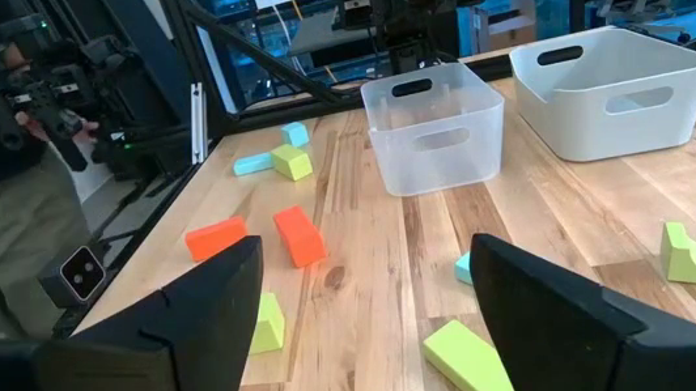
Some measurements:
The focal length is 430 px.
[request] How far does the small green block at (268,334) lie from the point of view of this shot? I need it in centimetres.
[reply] ~31.2 centimetres
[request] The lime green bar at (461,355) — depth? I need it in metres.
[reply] ~0.260 metres
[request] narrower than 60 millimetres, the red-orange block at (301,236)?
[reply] yes
